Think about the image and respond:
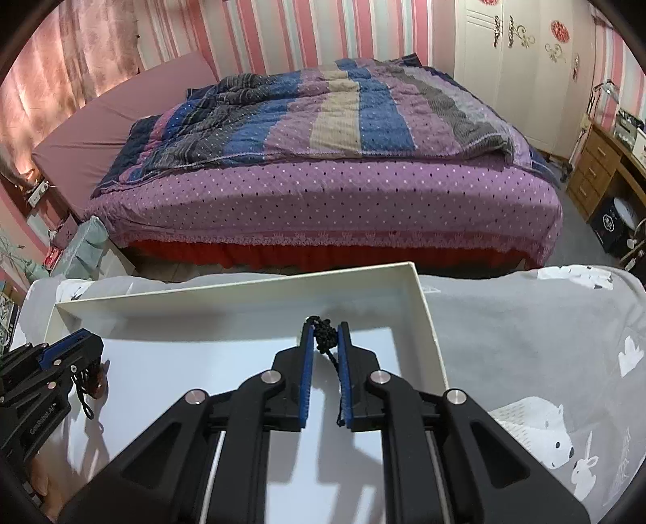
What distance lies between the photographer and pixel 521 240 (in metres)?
0.706

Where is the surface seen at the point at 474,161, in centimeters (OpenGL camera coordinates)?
(48.3, 33.2, -64.3)

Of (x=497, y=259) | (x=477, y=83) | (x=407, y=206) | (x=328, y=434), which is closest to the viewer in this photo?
(x=328, y=434)

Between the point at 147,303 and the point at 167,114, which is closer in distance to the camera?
the point at 147,303

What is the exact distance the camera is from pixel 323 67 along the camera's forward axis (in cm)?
161.5

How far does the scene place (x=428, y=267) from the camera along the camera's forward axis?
2.926ft

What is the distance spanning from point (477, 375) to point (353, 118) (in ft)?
2.944

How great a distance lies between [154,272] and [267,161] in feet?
3.052

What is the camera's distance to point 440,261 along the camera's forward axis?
0.859m

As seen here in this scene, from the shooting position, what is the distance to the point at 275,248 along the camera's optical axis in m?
0.903

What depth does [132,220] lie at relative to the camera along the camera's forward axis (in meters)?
0.854

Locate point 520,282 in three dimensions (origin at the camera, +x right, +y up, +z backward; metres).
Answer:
(0.157, -0.015, -0.153)

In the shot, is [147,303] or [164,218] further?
[164,218]

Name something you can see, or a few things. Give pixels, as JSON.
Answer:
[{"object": "wardrobe", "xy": [521, 61]}]

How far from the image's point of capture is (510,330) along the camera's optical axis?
4.99 inches

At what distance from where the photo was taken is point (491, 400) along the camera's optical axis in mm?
105

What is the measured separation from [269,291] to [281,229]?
2.342 feet

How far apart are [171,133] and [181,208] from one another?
628mm
